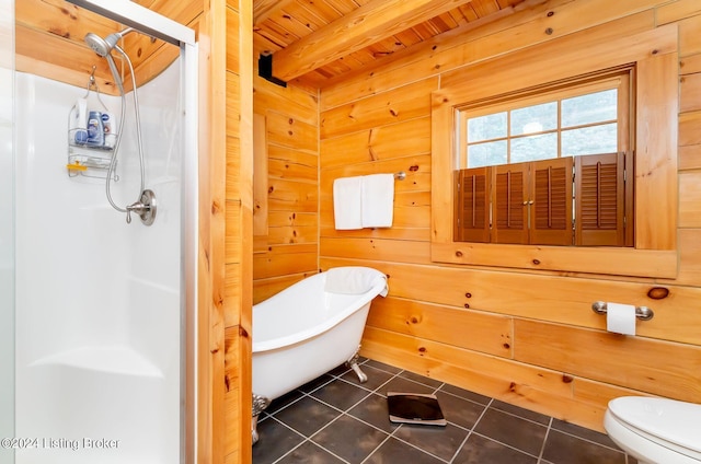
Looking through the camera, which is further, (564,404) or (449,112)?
(449,112)

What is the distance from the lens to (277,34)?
210 cm

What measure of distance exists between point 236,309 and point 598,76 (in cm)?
205

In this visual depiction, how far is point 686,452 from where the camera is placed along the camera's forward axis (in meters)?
0.89

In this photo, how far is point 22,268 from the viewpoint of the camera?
145 centimetres

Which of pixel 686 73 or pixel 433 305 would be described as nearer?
pixel 686 73

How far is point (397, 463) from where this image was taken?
51.7 inches

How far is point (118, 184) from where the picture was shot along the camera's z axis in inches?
64.3

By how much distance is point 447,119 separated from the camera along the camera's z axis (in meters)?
2.01

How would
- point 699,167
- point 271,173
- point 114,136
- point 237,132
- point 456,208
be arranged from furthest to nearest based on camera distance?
point 271,173 → point 456,208 → point 114,136 → point 699,167 → point 237,132

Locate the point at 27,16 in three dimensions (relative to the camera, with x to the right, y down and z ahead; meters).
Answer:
(-1.57, -1.05, 1.47)

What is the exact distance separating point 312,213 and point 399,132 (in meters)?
1.01

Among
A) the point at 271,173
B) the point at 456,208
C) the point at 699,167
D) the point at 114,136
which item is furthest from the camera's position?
the point at 271,173

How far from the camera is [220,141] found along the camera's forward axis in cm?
96

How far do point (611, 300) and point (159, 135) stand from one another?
7.32 feet

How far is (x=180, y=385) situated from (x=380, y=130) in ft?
6.69

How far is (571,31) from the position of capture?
5.25ft

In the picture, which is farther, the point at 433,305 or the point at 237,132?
the point at 433,305

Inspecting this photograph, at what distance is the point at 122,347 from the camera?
1510mm

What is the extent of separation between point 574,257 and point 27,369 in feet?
8.90

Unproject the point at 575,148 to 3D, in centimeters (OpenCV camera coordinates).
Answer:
(122, -45, 164)

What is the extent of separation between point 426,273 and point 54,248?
2.13m

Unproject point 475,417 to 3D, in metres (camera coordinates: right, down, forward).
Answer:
(0.68, 1.01, 1.64)
